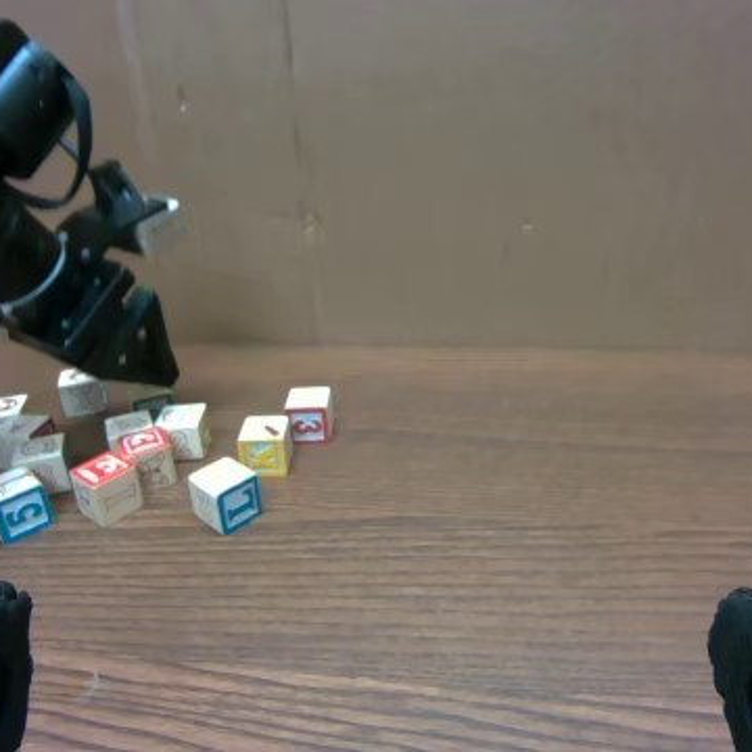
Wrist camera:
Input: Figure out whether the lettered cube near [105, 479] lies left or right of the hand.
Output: Left, I think.
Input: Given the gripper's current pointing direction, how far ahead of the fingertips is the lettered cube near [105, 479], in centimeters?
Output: About 27.0 cm, forward only.
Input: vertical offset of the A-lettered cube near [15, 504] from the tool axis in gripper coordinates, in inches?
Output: Go 6.6 in down.
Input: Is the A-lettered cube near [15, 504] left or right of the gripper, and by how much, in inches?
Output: My estimate is 8.8 in left.
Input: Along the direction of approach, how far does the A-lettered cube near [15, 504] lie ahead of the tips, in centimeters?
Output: Looks like 26.0 cm.
